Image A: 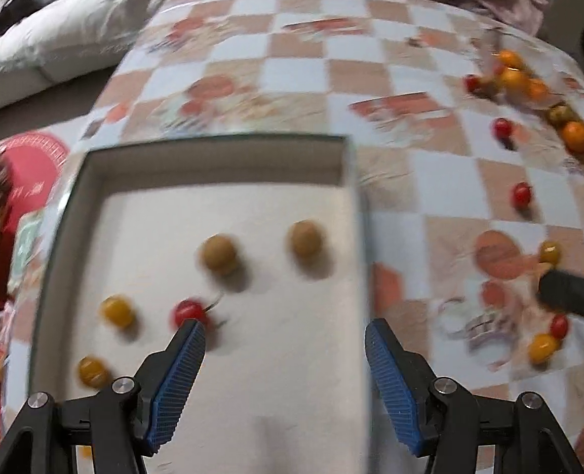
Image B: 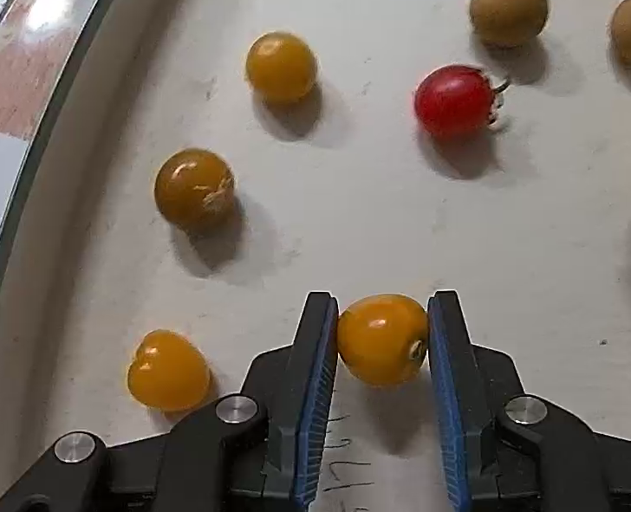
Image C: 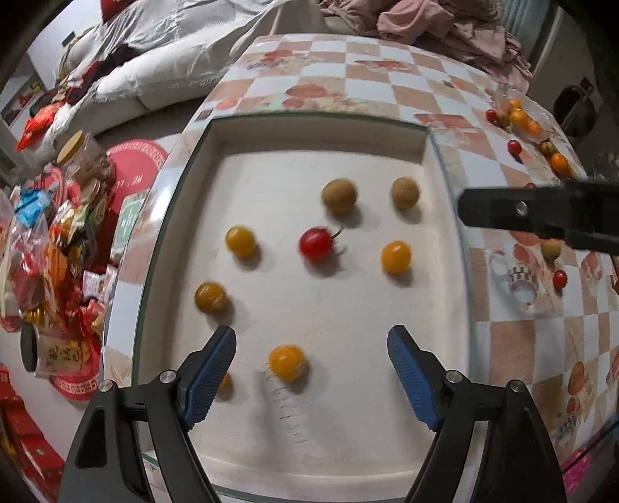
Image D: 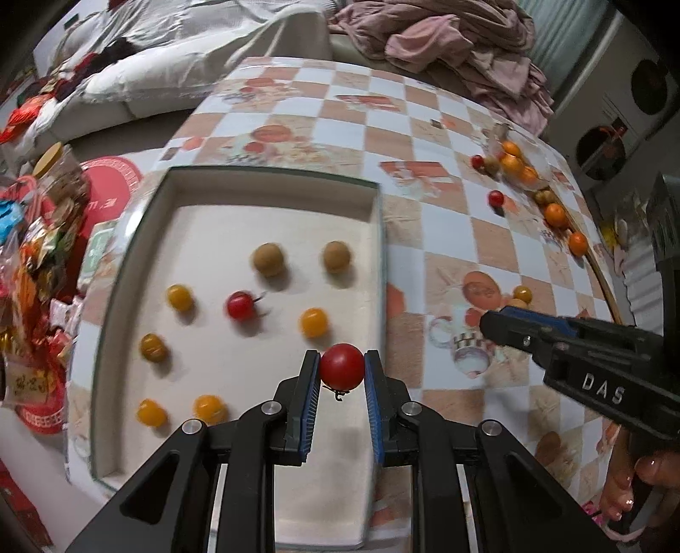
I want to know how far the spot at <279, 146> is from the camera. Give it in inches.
About 10.5in
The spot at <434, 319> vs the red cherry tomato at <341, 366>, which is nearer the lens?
The red cherry tomato at <341, 366>
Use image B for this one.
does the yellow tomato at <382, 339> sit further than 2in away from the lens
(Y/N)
Y
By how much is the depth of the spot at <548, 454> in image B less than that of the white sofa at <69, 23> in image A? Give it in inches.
25.7in
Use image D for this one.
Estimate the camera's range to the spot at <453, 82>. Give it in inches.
About 24.8in
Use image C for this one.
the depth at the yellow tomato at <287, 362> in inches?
About 4.9in
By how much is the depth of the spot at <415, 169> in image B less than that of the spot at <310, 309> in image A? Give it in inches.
1.2in
